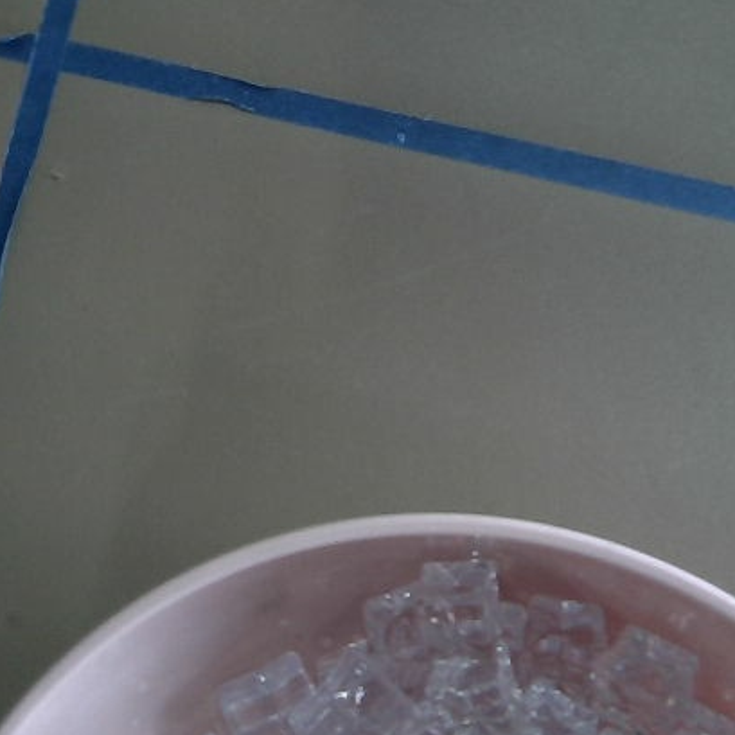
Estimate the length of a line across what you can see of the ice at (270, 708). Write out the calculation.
Physical span: about 2.3 cm
Edges: (229, 729), (311, 688)
Apparent span = sqrt((311 - 229)^2 + (729 - 688)^2) = 92 px
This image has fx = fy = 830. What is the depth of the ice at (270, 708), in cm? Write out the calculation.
Distance from the camera = focal length * physical span / apparent span = 830 * 2.3 / 92 = 20.7 cm
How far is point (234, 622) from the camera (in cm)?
19.4
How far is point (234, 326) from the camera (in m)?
0.25
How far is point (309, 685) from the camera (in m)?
0.21
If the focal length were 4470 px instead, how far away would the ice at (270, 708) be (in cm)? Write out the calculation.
Distance from the camera = focal length * physical span / apparent span = 4470 * 2.3 / 92 = 111.8 cm
